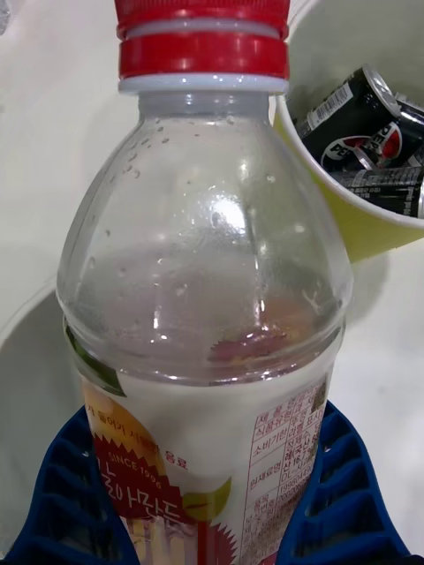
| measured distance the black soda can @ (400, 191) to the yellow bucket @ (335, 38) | 5.5 inches |
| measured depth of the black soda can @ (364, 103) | 10.8 inches |
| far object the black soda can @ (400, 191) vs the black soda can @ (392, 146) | The black soda can @ (392, 146) |
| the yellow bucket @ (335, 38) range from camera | 11.2 inches |
